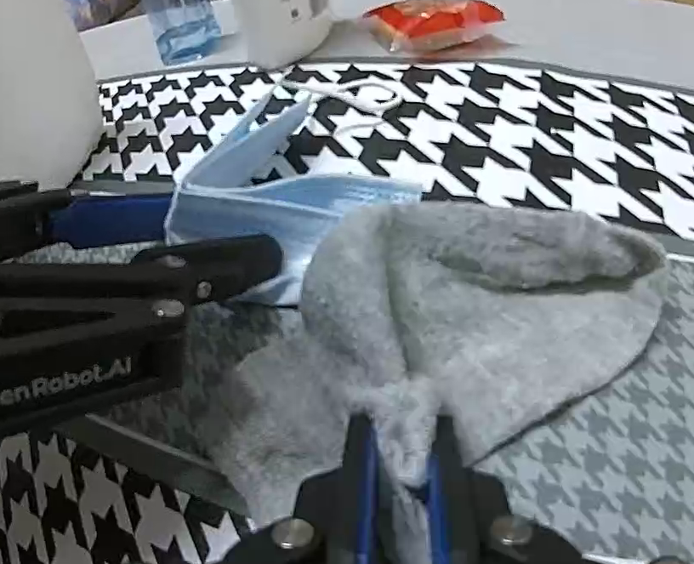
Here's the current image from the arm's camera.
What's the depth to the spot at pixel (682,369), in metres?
0.122 m
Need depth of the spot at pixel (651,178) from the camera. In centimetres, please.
17.4 cm
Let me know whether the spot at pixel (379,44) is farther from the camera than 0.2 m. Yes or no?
Yes
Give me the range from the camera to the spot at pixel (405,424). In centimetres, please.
10.8 cm
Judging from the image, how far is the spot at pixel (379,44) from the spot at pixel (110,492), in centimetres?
26.8 cm
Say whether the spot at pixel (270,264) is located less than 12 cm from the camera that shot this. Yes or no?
No
